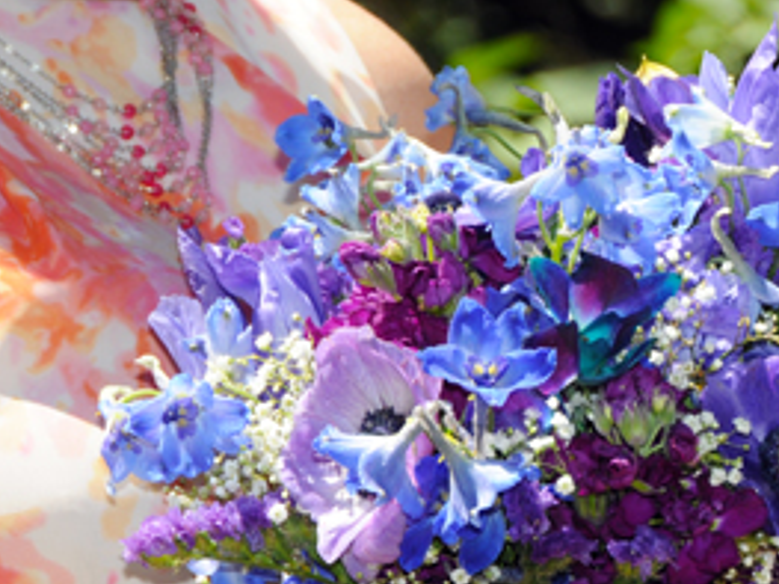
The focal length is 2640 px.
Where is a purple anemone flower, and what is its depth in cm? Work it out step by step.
Position in the image: (356, 446)
Endpoints: (350, 570), (365, 330)
Size in the image = sqrt((365 - 350)^2 + (570 - 330)^2) = 240 px
Actual size: about 8.0 cm
Depth = focal length * actual size / size in the image = 2640 * 8.0 / 240 = 88.0 cm
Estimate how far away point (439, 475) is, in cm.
86.0
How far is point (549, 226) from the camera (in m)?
0.893
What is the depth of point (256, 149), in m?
1.202
